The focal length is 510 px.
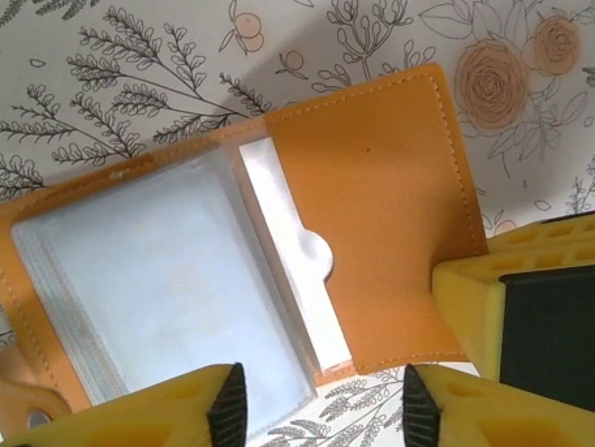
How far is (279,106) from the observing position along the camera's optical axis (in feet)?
0.601

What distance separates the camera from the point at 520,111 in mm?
219

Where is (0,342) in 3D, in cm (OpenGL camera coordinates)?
(-9.3, -3.7, -16.3)

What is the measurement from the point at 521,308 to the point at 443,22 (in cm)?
12.5

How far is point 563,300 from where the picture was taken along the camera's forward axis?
0.124 metres

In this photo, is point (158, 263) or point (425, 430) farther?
point (158, 263)

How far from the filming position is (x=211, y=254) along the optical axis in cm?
17.1

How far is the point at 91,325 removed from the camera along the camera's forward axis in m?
0.161

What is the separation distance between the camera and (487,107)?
0.213 metres

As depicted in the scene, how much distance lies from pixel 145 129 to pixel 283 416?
0.369 ft

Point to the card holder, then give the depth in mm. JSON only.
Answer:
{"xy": [375, 202], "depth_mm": 167}

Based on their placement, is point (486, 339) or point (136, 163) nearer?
point (486, 339)

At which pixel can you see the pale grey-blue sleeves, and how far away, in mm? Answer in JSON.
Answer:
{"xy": [156, 265], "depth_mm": 164}

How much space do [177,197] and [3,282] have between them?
0.058m

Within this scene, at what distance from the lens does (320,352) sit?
0.642 ft

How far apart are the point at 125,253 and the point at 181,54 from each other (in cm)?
6.9

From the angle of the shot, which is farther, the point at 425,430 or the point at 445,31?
the point at 445,31

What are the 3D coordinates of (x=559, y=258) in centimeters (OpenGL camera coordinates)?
(7.3, -1.0, -13.9)

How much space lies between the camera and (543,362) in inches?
5.22
